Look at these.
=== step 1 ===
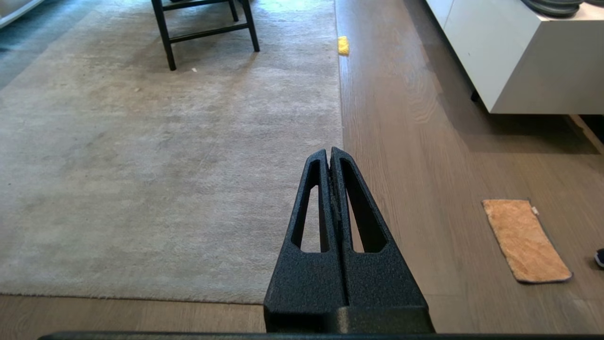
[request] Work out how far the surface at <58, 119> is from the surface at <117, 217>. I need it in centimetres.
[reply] 59.9 cm.
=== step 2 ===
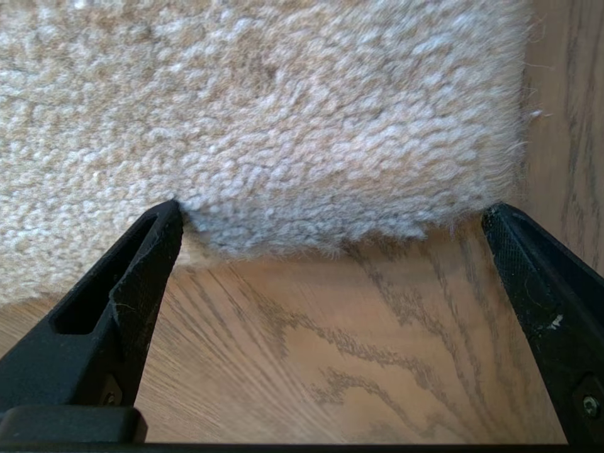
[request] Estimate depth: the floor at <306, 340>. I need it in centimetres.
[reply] 20.4 cm.
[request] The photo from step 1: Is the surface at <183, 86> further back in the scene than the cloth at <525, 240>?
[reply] Yes.
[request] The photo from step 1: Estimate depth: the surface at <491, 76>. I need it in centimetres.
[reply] 99.1 cm.
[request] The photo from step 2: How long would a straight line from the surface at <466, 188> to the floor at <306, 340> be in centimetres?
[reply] 11.9 cm.
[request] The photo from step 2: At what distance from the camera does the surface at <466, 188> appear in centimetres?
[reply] 12.0 cm.
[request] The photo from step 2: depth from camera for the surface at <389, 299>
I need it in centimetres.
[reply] 17.6 cm.
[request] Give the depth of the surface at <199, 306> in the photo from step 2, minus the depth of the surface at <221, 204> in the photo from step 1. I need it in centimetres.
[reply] -72.6 cm.
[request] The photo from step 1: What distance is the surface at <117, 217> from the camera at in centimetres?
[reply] 88.1 cm.
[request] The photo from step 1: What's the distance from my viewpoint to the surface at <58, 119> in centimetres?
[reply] 116.3 cm.
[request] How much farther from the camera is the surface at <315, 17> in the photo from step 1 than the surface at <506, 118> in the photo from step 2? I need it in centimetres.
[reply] 158.0 cm.
